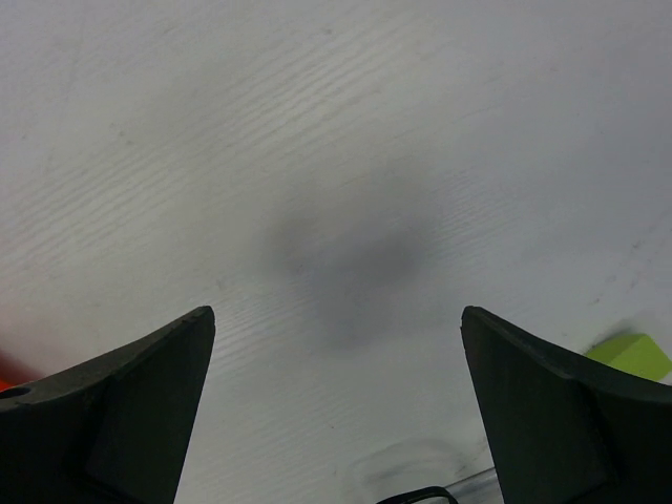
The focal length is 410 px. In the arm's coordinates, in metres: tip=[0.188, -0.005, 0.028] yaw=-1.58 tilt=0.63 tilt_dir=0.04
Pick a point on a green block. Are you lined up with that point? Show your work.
Green block: at (633, 354)
Where the gripper would land if lowered vertically: (345, 273)
Error right in the image ≈ 0.136 m
Error up in the image ≈ -0.038 m
Image right, in the arm's axes = (cos(yaw), sin(yaw)) = (cos(-1.58), sin(-1.58)) = (-0.009, -1.000)
Image up, in the arm's axes = (-sin(yaw), cos(yaw)) = (1.000, -0.009)
Move = error right × image right + error up × image up = 0.136 × (-0.009, -1.000) + (-0.038) × (1.000, -0.009) = (-0.039, -0.136) m
New position = tip + move = (0.188, -0.005) + (-0.039, -0.136) = (0.149, -0.141) m
Distance to move = √((-0.039)² + (-0.136)²) = 0.141 m
Lined up (within 0.02 m)? 0.141 ≥ 0.02, so no
